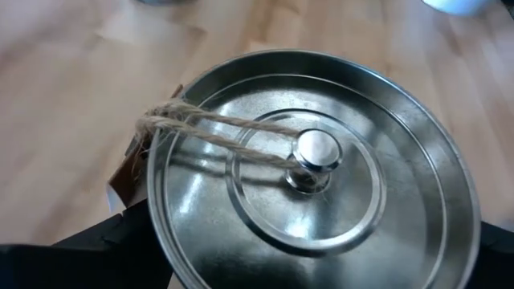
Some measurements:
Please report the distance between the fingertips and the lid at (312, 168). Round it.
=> 3 centimeters.
